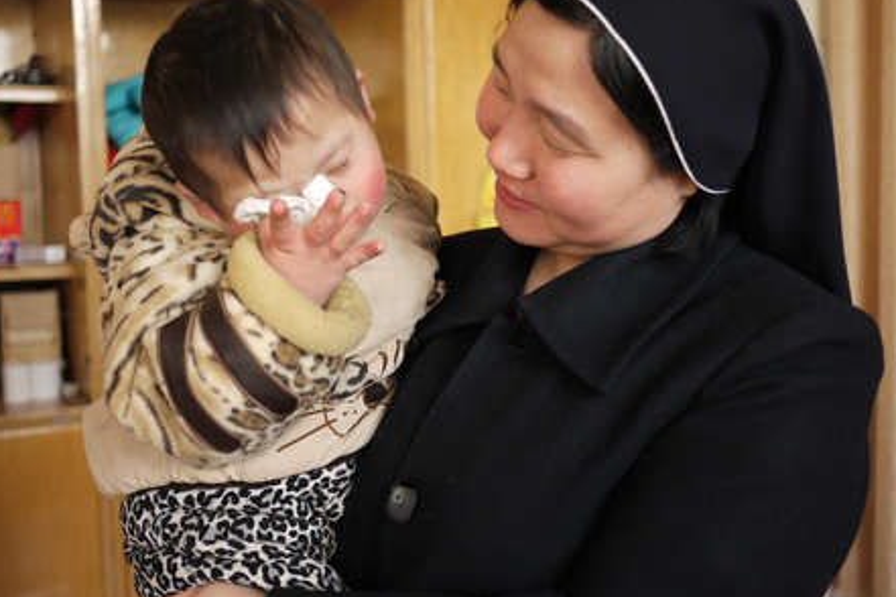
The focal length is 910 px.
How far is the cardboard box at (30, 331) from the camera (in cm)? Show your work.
Edges: (29, 291), (29, 363)
Actual size ≈ 22.0 cm
Size in the image = 363 − 291 = 72 px
Distance from the camera = focal length × actual size / size in the image = 910 × 22.0 / 72 = 278.1 cm
